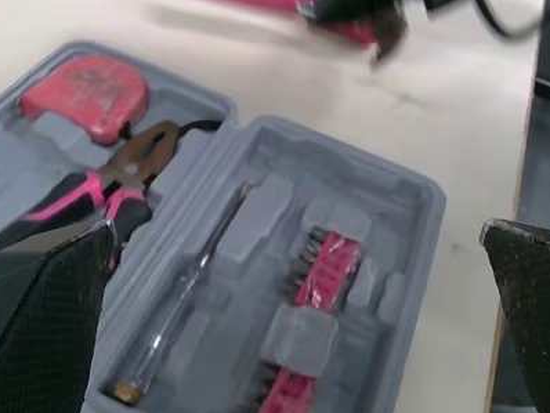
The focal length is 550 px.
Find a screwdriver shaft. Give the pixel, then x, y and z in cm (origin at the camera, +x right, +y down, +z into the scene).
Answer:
[183, 308], at (-4.1, 4.6, 24.4)

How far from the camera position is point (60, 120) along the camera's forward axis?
0.29 metres

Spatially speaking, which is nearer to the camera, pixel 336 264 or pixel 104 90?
pixel 336 264

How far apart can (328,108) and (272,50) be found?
67 mm

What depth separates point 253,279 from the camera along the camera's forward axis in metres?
0.26

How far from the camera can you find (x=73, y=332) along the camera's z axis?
3.15 inches

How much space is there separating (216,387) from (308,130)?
0.516ft

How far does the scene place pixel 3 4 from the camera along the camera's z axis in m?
0.37

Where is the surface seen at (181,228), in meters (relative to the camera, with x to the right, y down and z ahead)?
(-0.045, 0.011, 0.262)

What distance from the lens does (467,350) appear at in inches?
10.77

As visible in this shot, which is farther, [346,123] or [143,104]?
[346,123]

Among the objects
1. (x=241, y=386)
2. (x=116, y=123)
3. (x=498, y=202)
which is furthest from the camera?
(x=498, y=202)

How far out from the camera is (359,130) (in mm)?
358

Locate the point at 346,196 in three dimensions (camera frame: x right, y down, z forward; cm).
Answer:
(4.0, -0.5, 30.6)

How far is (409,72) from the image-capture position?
1.352ft

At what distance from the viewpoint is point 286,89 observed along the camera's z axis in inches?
14.58

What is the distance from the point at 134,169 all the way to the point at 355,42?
22.4cm

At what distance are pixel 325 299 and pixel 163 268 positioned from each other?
0.07 meters
